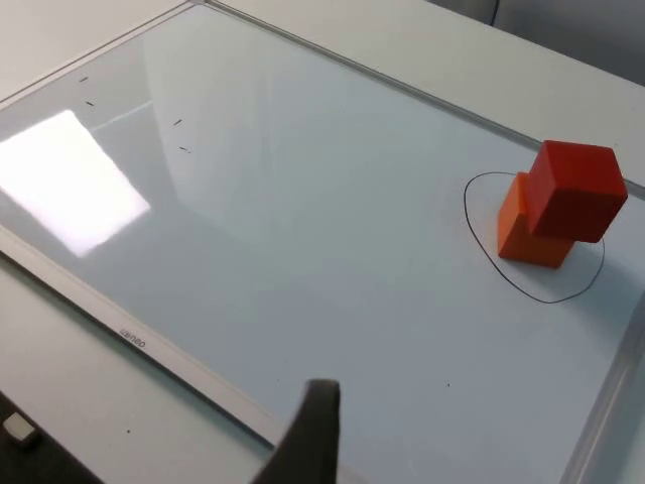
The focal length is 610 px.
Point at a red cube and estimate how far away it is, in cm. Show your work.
Pixel: (576, 191)
Edge pixels: (526, 185), (626, 198)
Apparent span = √((626 - 526)² + (198 - 185)²) = 101 px
Actual span ≈ 7.0 cm
Depth = focal length × actual span / apparent span = 610 × 7.0 / 101 = 42.3 cm
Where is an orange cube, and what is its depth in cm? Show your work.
Pixel: (516, 244)
Edge pixels: (504, 201), (549, 266)
Apparent span = √((549 - 504)² + (266 - 201)²) = 79 px
Actual span ≈ 6.3 cm
Depth = focal length × actual span / apparent span = 610 × 6.3 / 79 = 48.6 cm
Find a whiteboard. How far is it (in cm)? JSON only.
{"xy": [285, 234], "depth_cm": 50.0}
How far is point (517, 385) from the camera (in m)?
0.42
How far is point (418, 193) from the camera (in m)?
0.54
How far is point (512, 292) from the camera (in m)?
0.48
